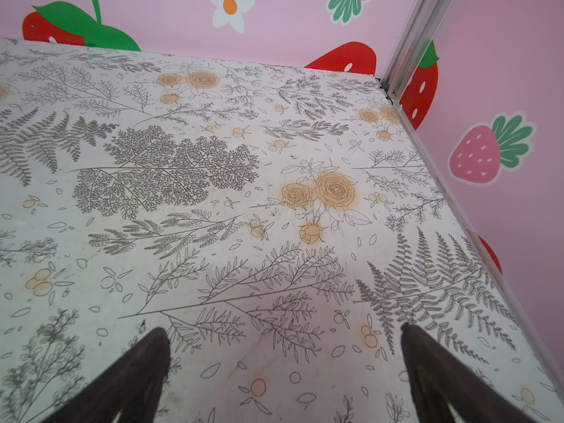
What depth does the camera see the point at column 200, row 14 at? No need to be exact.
333 mm or so.
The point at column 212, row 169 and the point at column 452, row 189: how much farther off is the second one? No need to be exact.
The point at column 452, row 189 is 85 mm farther back.
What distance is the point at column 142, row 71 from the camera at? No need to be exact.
The point at column 142, row 71 sits about 301 mm away.
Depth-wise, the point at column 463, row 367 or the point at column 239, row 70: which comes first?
I'd say the point at column 463, row 367.
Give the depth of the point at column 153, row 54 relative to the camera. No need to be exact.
Depth: 328 mm.
